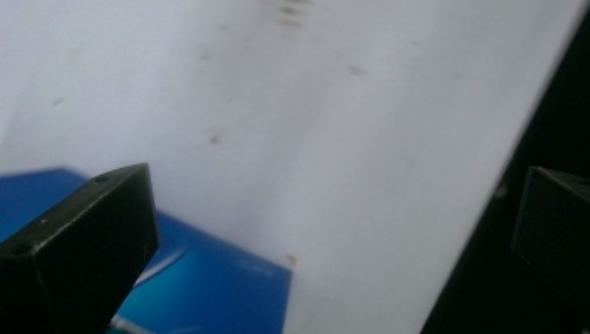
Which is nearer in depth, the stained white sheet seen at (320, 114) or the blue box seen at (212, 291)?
the blue box
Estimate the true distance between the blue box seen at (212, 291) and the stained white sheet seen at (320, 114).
0.177 metres
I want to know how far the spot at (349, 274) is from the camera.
0.351 metres
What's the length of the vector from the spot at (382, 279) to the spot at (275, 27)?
0.257 metres
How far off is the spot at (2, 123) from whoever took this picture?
0.353 metres
